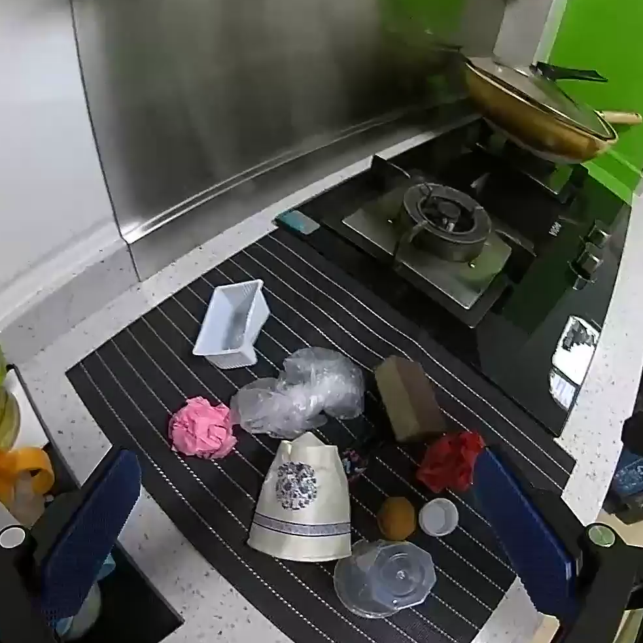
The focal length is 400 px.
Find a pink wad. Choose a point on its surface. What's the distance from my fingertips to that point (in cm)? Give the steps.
Where the fingertips would meet: pixel (306, 443), depth ~ 13.1 cm
Pink wad: pixel (199, 428), depth ~ 29.1 cm
Ahead = object depth - fingertip depth = 29.1 - 13.1 = 16.0 cm
Right of the fingertips ~ -8.1 cm
Down from the fingertips ~ 3.3 cm
Straight-line distance = sqrt(ahead**2 + right**2 + down**2) = sqrt(16.0**2 + (-8.1)**2 + 3.3**2) = 18.2 cm
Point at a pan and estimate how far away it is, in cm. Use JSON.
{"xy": [526, 104], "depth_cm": 47.8}
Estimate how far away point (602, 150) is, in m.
0.49
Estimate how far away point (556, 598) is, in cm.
5.5
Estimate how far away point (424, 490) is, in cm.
31.7
